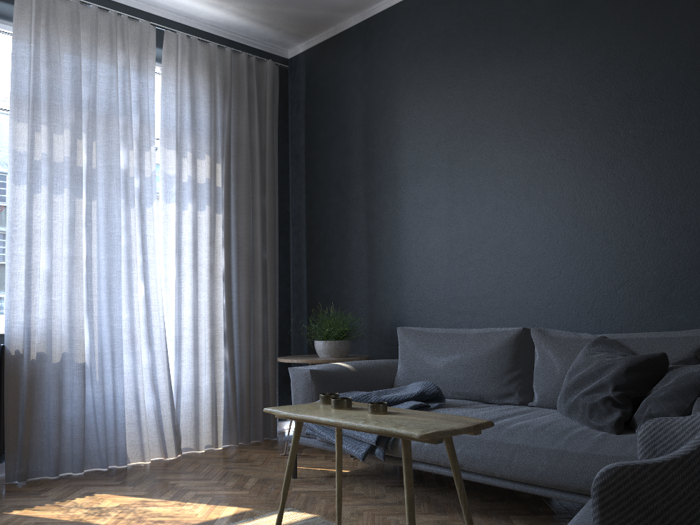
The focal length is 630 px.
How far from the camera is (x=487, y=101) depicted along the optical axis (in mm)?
3686

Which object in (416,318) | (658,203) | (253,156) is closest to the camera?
(658,203)

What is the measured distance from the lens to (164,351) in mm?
3993

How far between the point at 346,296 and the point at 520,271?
142 cm

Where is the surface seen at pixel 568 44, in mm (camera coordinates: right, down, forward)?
(1139, -1136, 3327)

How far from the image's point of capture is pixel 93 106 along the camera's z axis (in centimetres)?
381

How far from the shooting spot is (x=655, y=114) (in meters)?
2.98

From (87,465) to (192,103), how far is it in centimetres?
238

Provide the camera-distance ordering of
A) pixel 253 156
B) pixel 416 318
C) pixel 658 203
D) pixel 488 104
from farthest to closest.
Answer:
pixel 253 156
pixel 416 318
pixel 488 104
pixel 658 203

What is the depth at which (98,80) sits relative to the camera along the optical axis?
388 cm

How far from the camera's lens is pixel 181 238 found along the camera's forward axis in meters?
4.12

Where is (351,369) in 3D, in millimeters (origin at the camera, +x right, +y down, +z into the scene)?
(10, 601, 3537)

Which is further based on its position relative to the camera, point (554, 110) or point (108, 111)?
point (108, 111)

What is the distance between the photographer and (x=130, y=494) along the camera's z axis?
311 cm

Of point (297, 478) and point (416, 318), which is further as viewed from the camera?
point (416, 318)

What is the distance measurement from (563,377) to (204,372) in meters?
2.36

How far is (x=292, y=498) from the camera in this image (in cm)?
299

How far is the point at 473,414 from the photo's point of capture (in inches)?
109

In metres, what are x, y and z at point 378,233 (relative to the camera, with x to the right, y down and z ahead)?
(0.20, -0.19, 4.29)

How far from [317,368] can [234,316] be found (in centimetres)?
116

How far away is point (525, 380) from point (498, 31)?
78.0 inches

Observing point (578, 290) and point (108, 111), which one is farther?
point (108, 111)

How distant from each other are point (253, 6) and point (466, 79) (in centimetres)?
163
